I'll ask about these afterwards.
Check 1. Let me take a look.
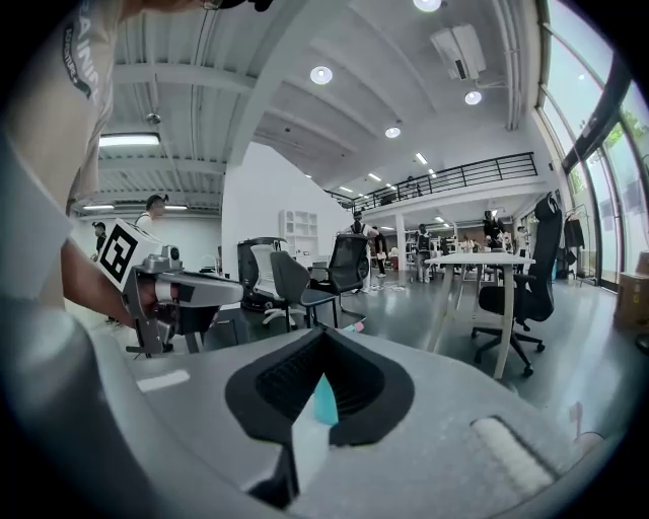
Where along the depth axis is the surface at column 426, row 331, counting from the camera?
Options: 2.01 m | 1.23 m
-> 1.23 m
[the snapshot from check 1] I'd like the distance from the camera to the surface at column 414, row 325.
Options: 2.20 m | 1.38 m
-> 1.38 m
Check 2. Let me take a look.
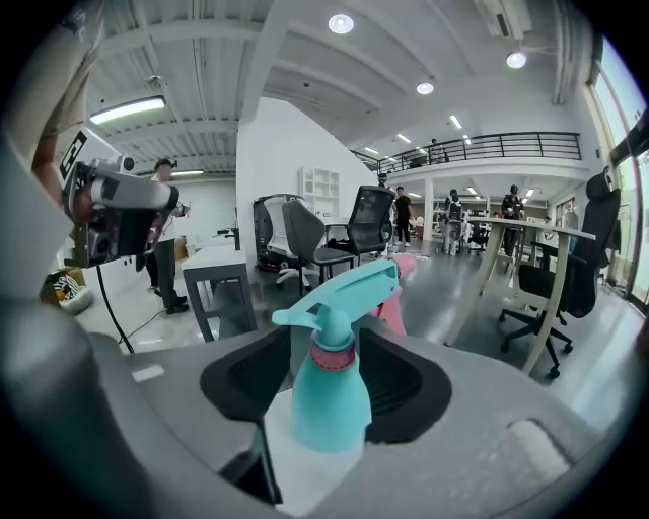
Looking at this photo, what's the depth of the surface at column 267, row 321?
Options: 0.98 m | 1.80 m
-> 0.98 m
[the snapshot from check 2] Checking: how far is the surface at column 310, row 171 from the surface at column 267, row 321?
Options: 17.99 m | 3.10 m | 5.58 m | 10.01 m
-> 3.10 m
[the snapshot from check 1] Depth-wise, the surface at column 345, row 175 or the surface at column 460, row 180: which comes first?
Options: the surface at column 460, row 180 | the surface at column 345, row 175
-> the surface at column 460, row 180
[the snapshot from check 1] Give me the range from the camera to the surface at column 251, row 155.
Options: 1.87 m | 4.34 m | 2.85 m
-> 2.85 m
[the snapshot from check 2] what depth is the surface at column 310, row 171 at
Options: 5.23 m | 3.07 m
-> 3.07 m
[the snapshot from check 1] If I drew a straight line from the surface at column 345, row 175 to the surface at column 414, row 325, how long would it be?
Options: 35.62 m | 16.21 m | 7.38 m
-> 7.38 m
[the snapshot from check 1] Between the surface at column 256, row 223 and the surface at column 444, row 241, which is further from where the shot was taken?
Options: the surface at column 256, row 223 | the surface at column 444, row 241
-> the surface at column 444, row 241
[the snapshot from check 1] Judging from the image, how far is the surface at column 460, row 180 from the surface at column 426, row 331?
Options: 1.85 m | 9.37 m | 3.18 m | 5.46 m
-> 5.46 m
